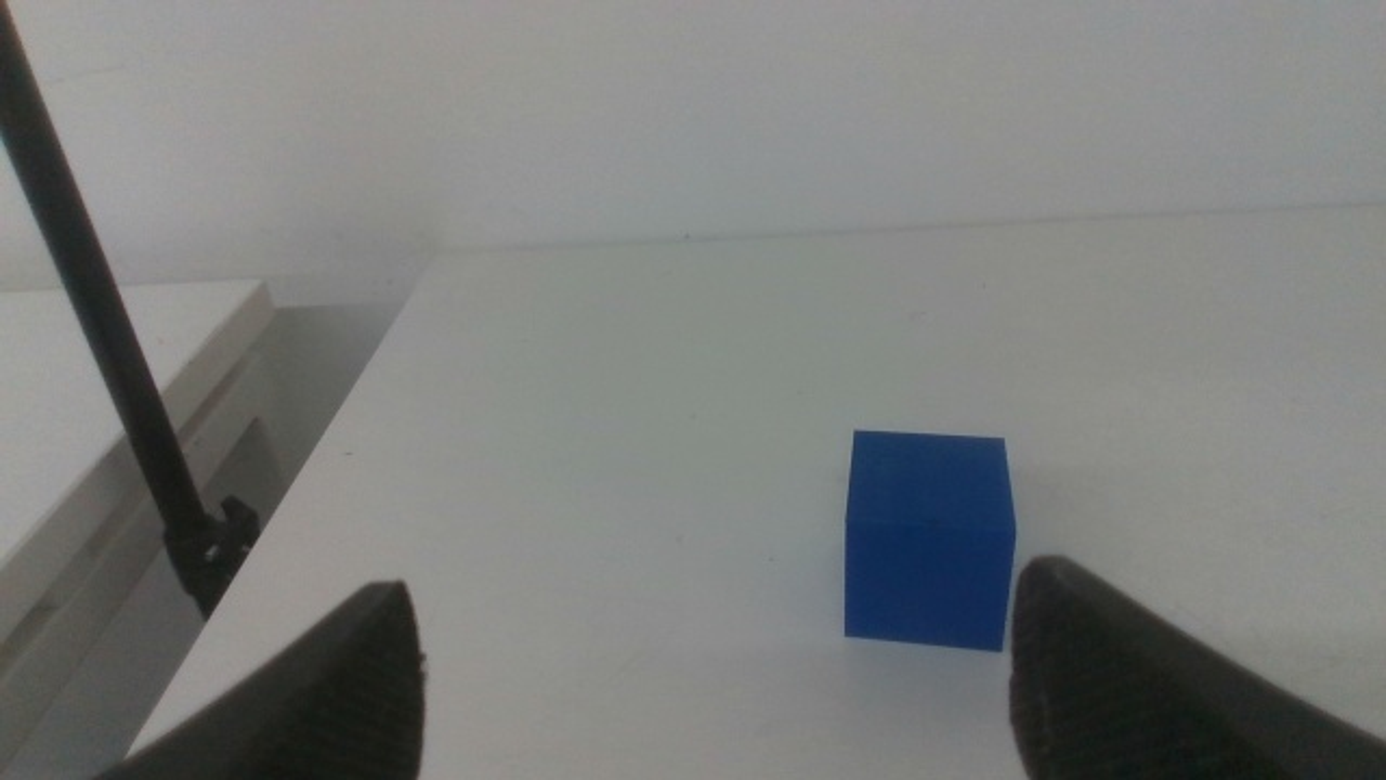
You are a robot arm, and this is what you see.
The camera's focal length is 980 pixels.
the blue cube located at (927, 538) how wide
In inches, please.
2.0in.

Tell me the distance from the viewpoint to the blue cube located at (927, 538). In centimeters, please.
30.2cm.

